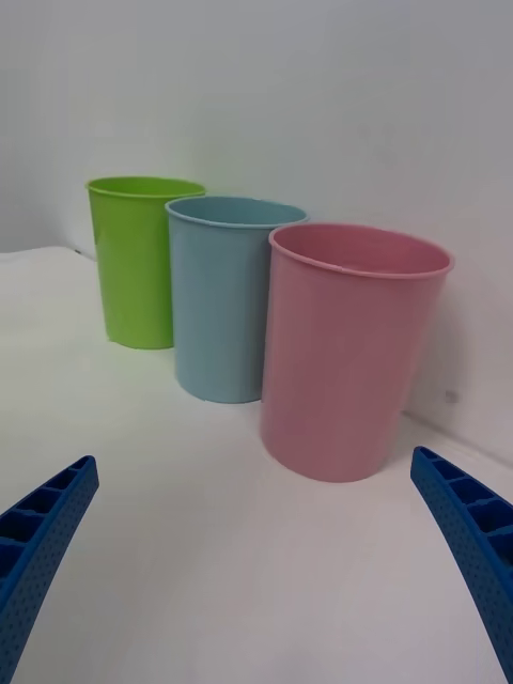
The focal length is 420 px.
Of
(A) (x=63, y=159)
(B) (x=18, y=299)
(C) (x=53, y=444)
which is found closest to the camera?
(C) (x=53, y=444)

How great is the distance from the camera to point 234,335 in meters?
0.476

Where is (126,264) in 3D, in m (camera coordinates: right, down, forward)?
(-0.167, -0.108, 0.561)

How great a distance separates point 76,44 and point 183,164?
13.61 inches

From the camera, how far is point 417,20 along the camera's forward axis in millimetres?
391

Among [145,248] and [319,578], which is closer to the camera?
[319,578]

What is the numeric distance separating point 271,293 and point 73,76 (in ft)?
2.333

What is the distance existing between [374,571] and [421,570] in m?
0.040

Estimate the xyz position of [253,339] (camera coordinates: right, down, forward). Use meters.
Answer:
(0.002, -0.007, 0.483)

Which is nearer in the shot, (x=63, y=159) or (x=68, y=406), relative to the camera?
(x=68, y=406)

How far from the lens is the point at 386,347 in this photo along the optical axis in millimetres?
349

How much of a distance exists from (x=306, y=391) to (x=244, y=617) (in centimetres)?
18.5

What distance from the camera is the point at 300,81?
48.7 centimetres

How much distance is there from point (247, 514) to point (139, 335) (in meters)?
0.329

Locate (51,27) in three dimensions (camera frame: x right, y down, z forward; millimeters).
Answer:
(-380, -604, 788)

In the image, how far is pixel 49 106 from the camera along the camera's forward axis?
2.892 ft

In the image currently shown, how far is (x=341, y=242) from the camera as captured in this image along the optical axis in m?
0.455

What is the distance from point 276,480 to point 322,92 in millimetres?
430

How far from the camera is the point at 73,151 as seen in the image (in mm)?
873

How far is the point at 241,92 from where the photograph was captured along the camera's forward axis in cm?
54.6

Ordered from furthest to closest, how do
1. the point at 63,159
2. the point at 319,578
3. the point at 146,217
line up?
the point at 63,159, the point at 146,217, the point at 319,578

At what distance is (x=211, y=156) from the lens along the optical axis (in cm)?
61.7
